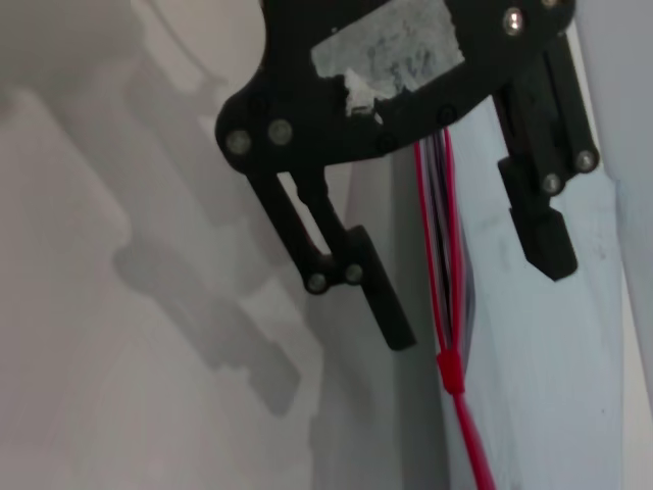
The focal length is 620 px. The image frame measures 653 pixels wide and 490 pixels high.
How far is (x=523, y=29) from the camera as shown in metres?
0.161

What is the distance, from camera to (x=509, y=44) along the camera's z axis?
0.533ft

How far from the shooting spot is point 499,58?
0.538 ft

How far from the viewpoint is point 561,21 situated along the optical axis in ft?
0.523

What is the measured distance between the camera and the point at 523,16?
160 millimetres

